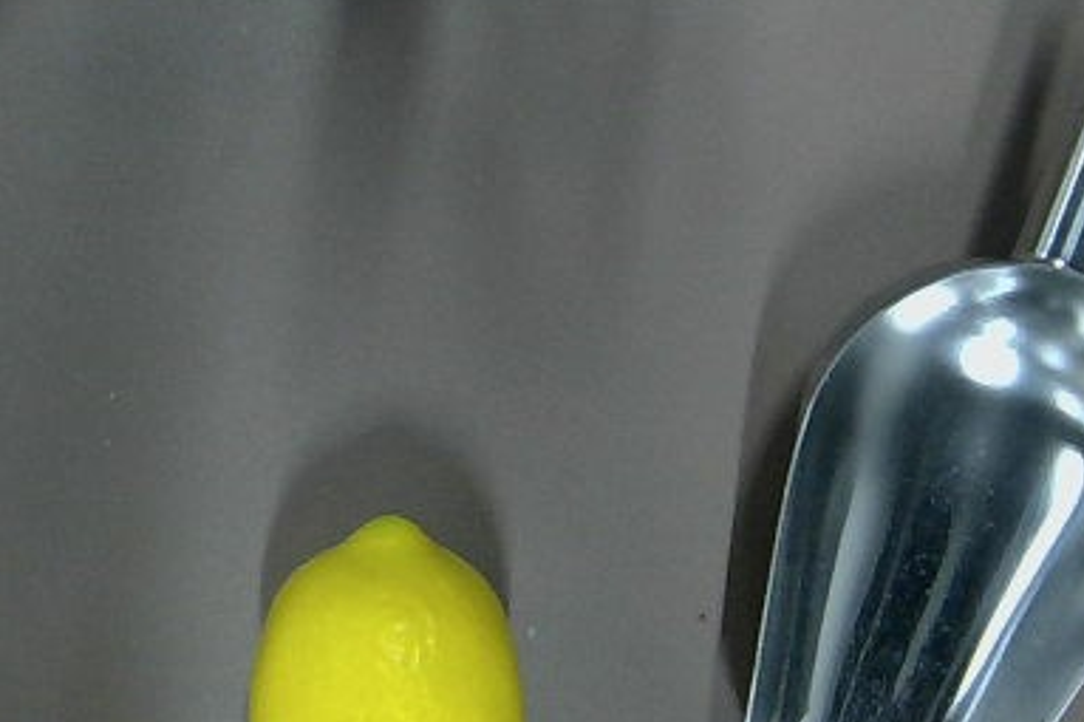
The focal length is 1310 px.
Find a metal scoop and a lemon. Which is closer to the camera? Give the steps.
Metal scoop: at (994, 468), depth ≈ 32.4 cm
Lemon: at (386, 683), depth ≈ 28.2 cm
Comparison: 28.2 < 32.4
Closer to the camera: lemon
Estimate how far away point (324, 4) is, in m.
0.345
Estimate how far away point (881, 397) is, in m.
0.320
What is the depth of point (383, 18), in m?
0.346
